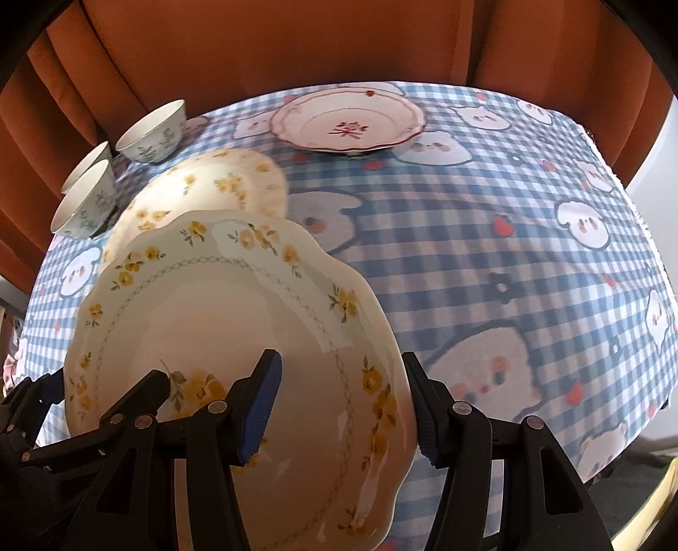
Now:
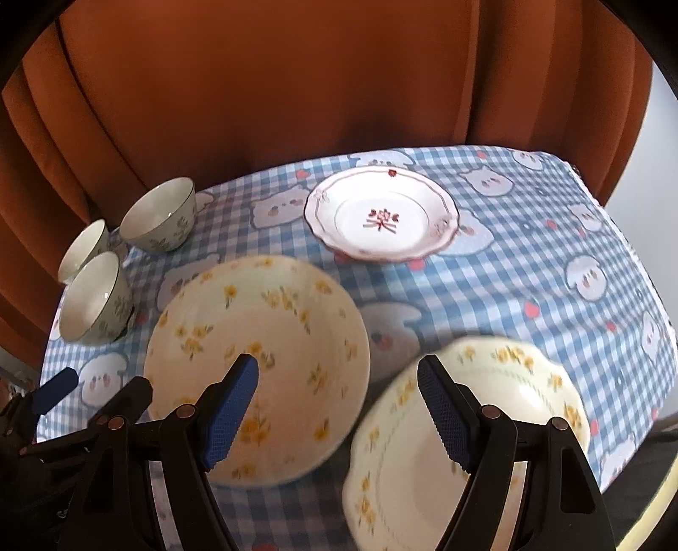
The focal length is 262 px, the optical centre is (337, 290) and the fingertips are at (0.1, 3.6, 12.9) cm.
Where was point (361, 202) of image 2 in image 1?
[333, 116]
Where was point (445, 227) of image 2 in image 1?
[407, 131]
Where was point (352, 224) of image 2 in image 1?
[317, 131]
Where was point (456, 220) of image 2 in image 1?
[421, 127]
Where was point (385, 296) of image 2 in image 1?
[329, 187]
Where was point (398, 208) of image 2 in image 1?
[369, 122]
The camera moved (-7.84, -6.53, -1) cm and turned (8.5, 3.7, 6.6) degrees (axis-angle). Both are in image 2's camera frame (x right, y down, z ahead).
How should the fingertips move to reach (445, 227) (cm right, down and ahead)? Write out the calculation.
In image 1: (407, 131)
Lens distortion: large, but it mostly cancels out here
Corrected for the turn = (407, 131) rotated by (-8.5, -3.7, -6.6) degrees = (370, 176)
Disparity in x = 370 − 445 = -75 px
Pixels from centre = 370 − 337 = 33 px
Depth = (focal length × move right − pixels from centre × move ahead) / disparity = (262 × (-7.84) − 33 × (-1)) / (-75) = (-2054.08 − (-33)) / (-75) = -2021.08 / (-75) = 26.9 cm
Right of the camera ≈ 12.1 cm
Down from the camera ≈ -7.1 cm
From the fingertips = (right, down, depth) − fingertips = (12.1, -7.1, 26.9) − (0.1, 3.6, 12.9) = (12.0, -10.7, 14.0) cm
Would closing now pinch that exact spot? no
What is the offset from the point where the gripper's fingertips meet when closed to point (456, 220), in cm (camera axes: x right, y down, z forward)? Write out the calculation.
In image 1: (421, 127)
Lens distortion: large, but it mostly cancels out here
Corrected for the turn = (421, 127) rotated by (-8.5, -3.7, -6.6) degrees = (382, 172)
Disparity in x = 382 − 456 = -74 px
Pixels from centre = 382 − 337 = 45 px
Depth = (focal length × move right − pixels from centre × move ahead) / disparity = (262 × (-7.84) − 45 × (-1)) / (-74) = (-2054.08 − (-45)) / (-74) = -2009.08 / (-74) = 27.1 cm
Right of the camera ≈ 13.8 cm
Down from the camera ≈ -8.0 cm
From the fingertips = (right, down, depth) − fingertips = (13.8, -8.0, 27.1) − (0.1, 3.6, 12.9) = (13.7, -11.6, 14.2) cm
Would closing now pinch that exact spot? no
